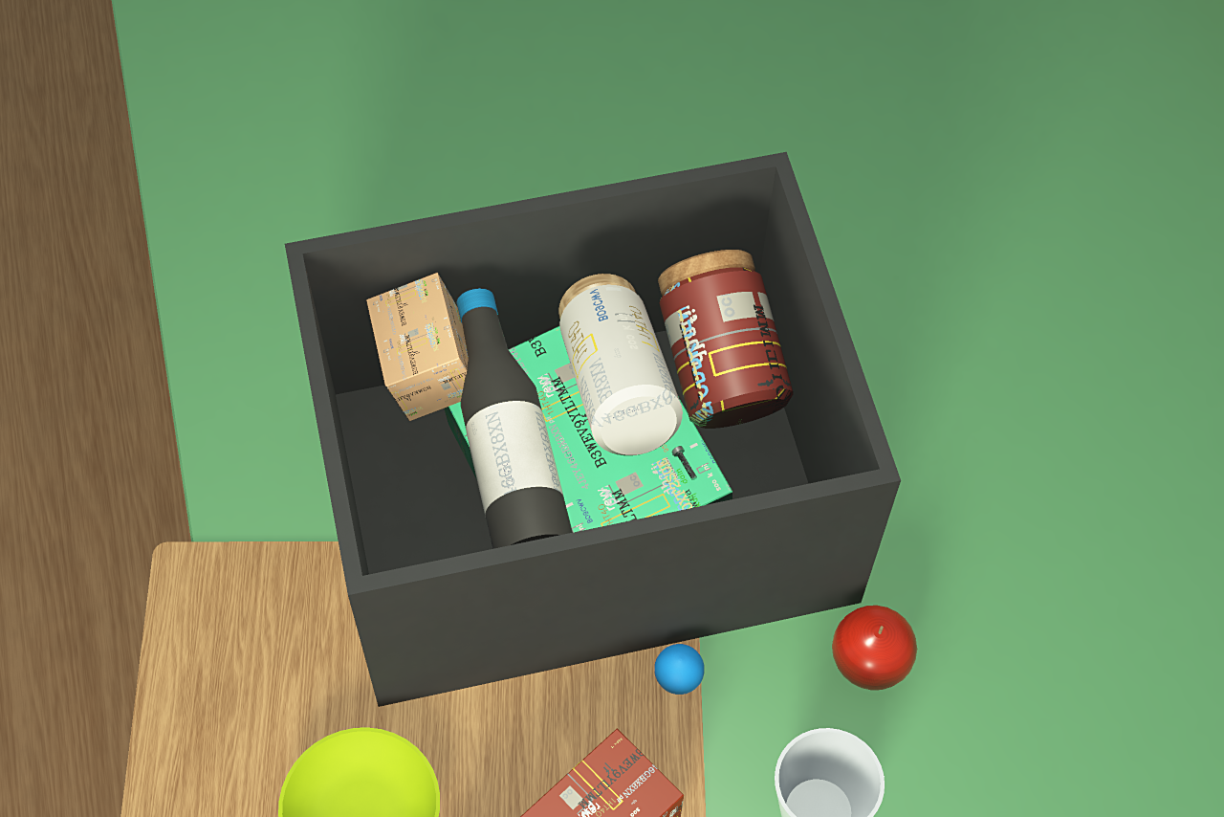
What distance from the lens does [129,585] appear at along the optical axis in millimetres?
2230

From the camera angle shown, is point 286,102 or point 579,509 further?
point 286,102

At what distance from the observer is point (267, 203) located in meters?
1.717

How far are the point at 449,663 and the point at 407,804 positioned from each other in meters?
0.113

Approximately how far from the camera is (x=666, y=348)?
1.641 m

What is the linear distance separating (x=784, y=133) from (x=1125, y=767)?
665 mm

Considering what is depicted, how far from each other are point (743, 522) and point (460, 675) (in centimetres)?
27.8

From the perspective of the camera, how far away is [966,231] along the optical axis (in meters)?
1.712

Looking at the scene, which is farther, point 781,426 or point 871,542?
point 781,426

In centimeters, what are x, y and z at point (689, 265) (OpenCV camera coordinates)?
(6.0, -11.1, 144.2)

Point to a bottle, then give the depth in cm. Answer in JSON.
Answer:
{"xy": [507, 433], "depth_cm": 138.5}

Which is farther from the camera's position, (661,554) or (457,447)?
(457,447)

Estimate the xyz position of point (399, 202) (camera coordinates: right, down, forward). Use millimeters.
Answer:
(-196, -190, 1720)

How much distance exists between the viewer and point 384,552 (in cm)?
154.1

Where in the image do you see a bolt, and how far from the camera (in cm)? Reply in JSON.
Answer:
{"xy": [684, 461], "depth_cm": 143.6}

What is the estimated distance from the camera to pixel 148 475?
230.2 cm

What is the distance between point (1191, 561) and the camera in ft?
5.093

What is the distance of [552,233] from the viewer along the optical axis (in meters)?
1.480

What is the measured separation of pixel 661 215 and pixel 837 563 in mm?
309
